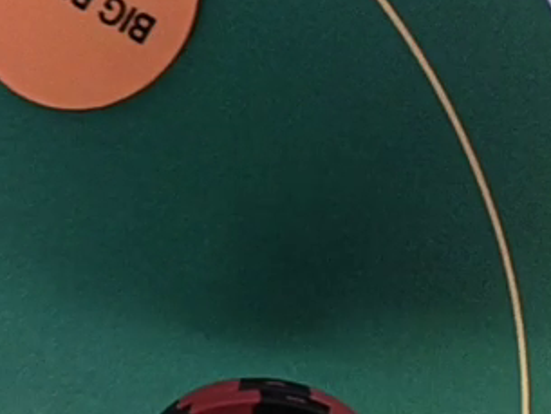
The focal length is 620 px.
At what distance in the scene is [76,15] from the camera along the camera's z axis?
0.119 meters

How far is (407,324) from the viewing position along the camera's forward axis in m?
0.134

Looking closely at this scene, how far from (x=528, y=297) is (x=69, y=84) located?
11.2 cm

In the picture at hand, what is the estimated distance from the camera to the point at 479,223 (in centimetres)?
13.3

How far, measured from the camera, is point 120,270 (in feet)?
0.418

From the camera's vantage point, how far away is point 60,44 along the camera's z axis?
0.119 m

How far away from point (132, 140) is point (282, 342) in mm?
53

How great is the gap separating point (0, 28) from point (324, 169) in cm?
7.4

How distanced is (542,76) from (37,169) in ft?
0.372

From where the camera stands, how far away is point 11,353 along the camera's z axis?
0.128m

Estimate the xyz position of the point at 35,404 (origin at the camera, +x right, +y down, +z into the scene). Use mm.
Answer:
(-54, 45, 129)

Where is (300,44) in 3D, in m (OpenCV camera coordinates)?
(0.005, -0.033, 0.126)

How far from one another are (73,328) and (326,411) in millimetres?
64

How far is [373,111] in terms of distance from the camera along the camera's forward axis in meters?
0.129

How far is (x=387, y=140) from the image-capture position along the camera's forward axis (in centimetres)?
12.9

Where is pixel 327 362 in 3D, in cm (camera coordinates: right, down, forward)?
(1.2, 3.4, 13.4)

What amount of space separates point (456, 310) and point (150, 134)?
3.02 inches

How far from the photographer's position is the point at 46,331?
128mm
